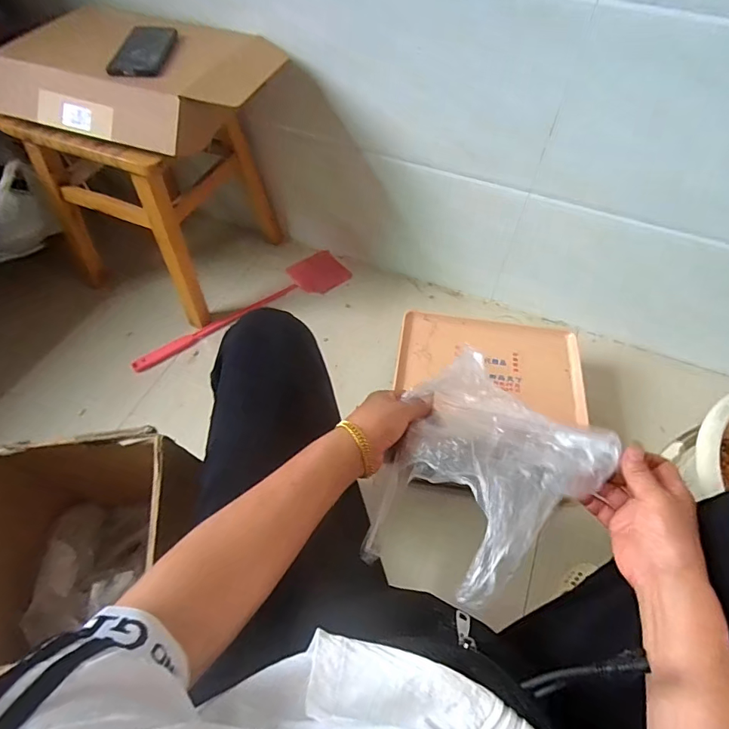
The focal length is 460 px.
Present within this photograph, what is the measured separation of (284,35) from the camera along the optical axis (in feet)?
2.621

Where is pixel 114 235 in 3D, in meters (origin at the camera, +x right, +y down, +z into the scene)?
(-0.566, -0.293, 1.042)

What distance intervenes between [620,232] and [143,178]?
872 millimetres

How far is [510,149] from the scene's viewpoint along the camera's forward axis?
0.812 m

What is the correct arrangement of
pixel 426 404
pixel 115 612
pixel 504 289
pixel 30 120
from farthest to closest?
pixel 504 289, pixel 30 120, pixel 426 404, pixel 115 612

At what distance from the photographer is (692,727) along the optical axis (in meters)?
0.299

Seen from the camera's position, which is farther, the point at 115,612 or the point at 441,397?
the point at 441,397

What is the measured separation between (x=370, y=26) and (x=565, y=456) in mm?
742

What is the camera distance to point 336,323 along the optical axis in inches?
41.36

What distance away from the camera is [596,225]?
0.878 metres

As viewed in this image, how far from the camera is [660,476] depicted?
0.431 m

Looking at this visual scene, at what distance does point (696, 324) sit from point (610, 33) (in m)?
0.597

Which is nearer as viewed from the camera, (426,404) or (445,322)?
(426,404)

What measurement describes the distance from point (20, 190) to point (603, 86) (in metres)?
1.101

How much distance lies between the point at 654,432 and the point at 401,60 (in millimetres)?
830

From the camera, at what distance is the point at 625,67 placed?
65.9cm

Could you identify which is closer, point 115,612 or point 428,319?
point 115,612

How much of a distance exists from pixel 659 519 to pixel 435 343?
20.95 inches

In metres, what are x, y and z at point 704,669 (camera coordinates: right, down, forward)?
(0.233, 0.209, 0.315)

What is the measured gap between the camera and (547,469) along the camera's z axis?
0.429 meters

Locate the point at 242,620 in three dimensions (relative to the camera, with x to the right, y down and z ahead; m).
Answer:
(-0.092, 0.193, 0.346)

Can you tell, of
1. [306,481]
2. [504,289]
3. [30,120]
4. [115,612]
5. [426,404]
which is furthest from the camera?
[504,289]

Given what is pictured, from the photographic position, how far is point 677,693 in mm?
315
